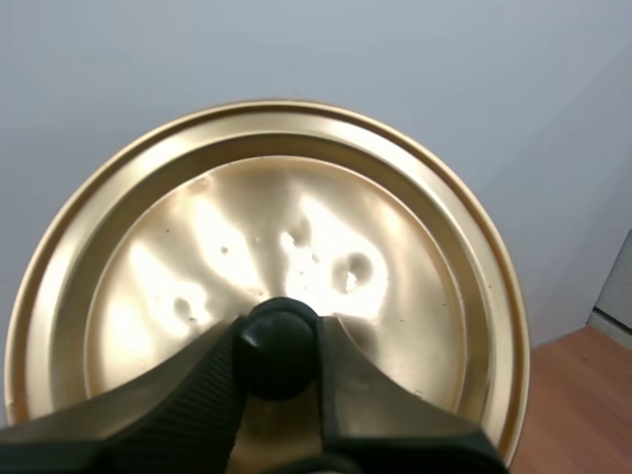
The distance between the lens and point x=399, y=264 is six inches.
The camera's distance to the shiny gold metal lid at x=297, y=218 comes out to six inches.
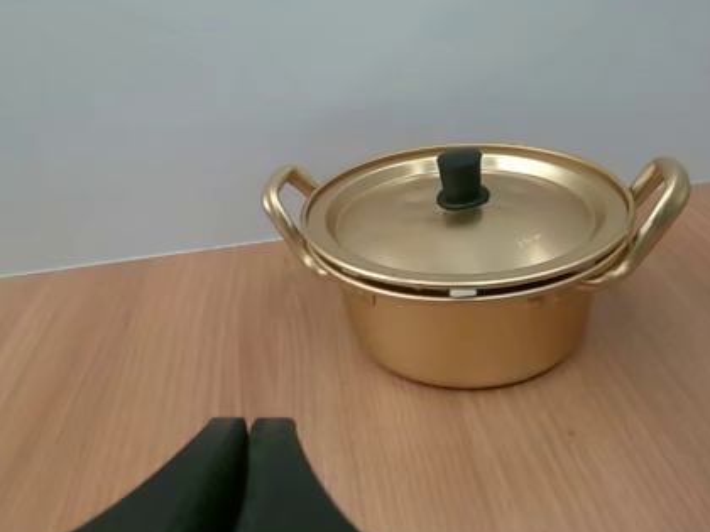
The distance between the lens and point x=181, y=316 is seventeen inches.
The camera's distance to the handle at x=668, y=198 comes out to twelve inches.
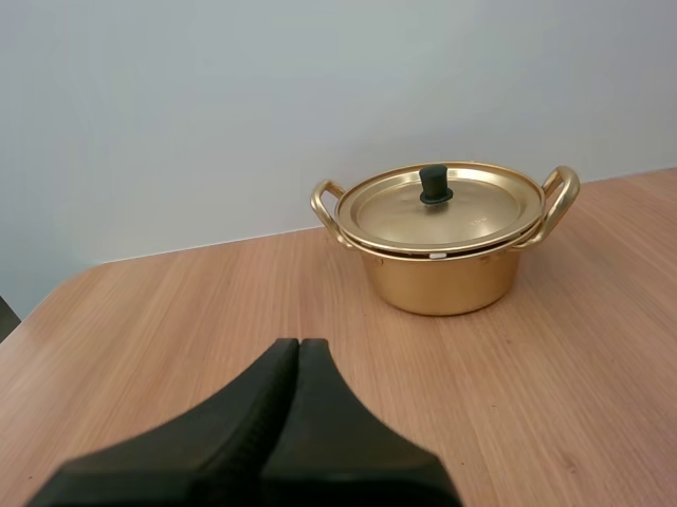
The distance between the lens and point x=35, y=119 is seventeen inches.
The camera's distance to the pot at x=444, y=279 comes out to eleven inches.
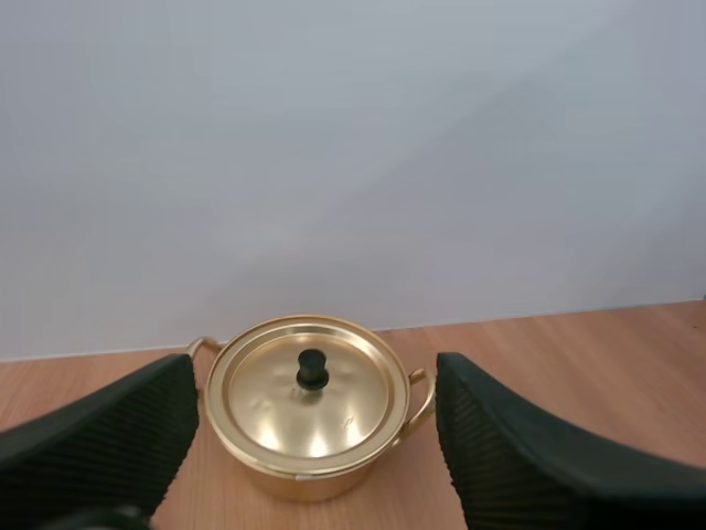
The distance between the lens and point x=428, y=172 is seventeen inches.
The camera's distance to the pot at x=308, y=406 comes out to thirteen inches.
